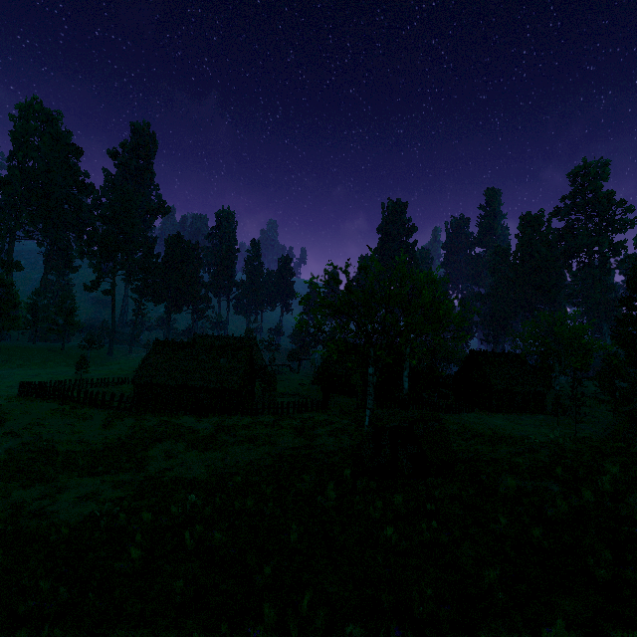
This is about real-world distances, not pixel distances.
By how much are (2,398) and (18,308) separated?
3595 centimetres

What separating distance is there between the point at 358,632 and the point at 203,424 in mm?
23127

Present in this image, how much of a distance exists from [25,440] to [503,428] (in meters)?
39.5

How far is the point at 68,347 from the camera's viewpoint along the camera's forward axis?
64.8m

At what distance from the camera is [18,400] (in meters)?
24.0

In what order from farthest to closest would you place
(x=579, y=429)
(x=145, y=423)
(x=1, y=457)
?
1. (x=579, y=429)
2. (x=145, y=423)
3. (x=1, y=457)

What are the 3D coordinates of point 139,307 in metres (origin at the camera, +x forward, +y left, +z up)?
(73.94, 41.47, 2.66)

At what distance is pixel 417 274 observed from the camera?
122ft

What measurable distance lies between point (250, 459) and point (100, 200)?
84986 millimetres

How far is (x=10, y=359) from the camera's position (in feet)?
175

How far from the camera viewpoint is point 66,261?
75.0 metres

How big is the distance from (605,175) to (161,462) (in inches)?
4223

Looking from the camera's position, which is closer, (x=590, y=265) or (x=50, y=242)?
(x=50, y=242)

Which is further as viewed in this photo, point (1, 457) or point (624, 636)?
point (1, 457)

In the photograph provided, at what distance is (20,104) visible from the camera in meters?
69.6

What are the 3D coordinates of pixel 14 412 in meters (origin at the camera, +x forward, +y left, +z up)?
(21.25, 20.29, -6.28)

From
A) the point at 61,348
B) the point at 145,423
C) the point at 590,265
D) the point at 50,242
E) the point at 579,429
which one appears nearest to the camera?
the point at 145,423

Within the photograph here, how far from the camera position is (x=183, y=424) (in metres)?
24.4

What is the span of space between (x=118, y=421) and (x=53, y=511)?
12.4 metres

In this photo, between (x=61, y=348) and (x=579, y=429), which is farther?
(x=61, y=348)

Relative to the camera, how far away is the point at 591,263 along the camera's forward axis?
77312 millimetres

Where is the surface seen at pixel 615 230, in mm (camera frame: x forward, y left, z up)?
(74875, -69844, 20708)

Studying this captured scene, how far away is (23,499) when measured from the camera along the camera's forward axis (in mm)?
12844
